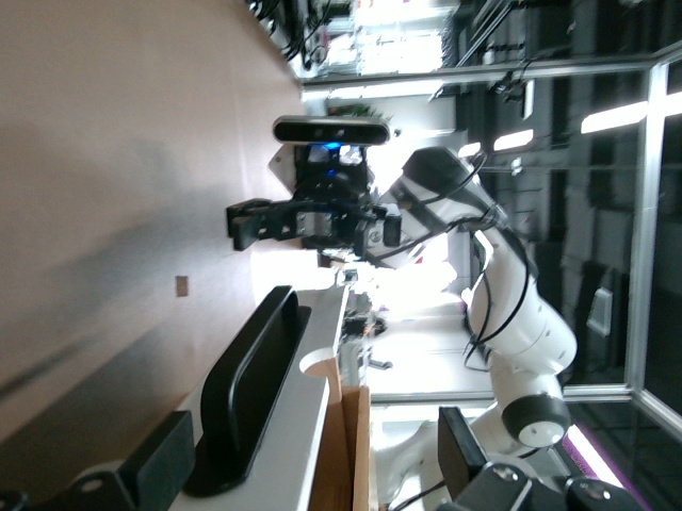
<question>How far is the handle near (249, 389) from me, looking through this camera? (Unit: millimeters) Format: JSON</question>
<answer>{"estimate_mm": 221}</answer>
<question>Between pixel (204, 118) and pixel (133, 219), what's closest to the camera? Format: JSON</question>
<answer>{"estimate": "pixel (133, 219)"}</answer>
<question>How far away does pixel (480, 223) sit from the point where this was shot? (Unit: millimeters) Format: JSON</question>
<answer>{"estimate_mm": 568}</answer>
<question>Camera-to-pixel (169, 108) range? (Unit: millimeters) Format: JSON</question>
<answer>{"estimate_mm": 462}</answer>
<question>Work out how far pixel (363, 396) is from the camera's viewpoint. (Unit: millimeters) Format: JSON</question>
<answer>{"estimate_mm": 435}</answer>
<question>The handle near (249, 389) to pixel (133, 219), how far? (Unit: millimeters) Format: JSON</question>
<answer>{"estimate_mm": 241}</answer>
<question>From the camera, how far is pixel (158, 62)? (Unit: millimeters) Format: JSON</question>
<answer>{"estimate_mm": 441}</answer>
